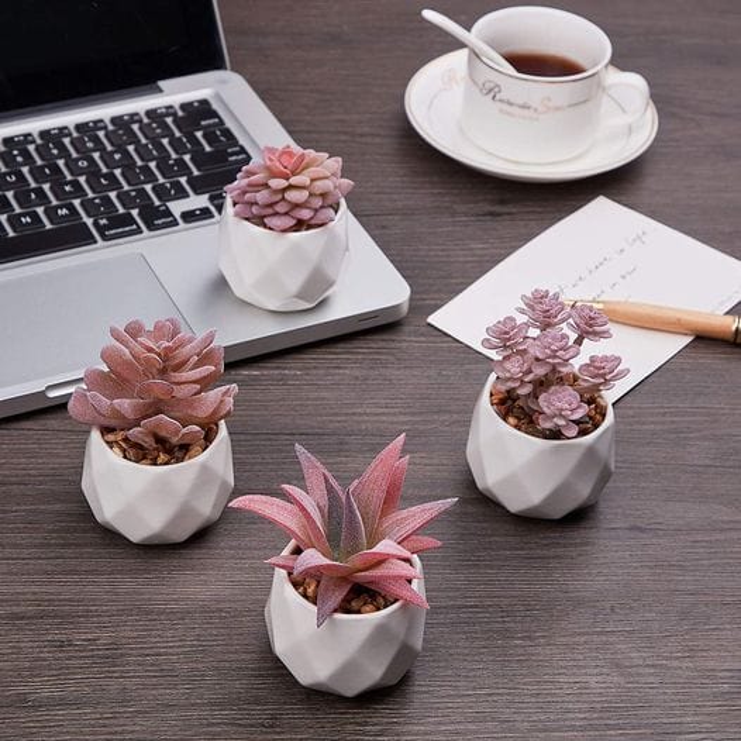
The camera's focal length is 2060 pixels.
estimated width of the white coffee cup seen at x=544, y=99 ... 0.087 m
the faceted geometric pot seen at x=343, y=640 grasp width ... 0.066 m
the white saucer seen at x=452, y=142 longest visible dimension ... 0.139 m
farther one between the laptop keyboard key seen at x=219, y=158 and the faceted geometric pot seen at x=343, y=640 ... The laptop keyboard key
the white coffee cup seen at x=544, y=99 to the white saucer seen at x=452, y=142 straight line ... 0.070 m
the white coffee cup seen at x=544, y=99 observed depth ... 1.128 m
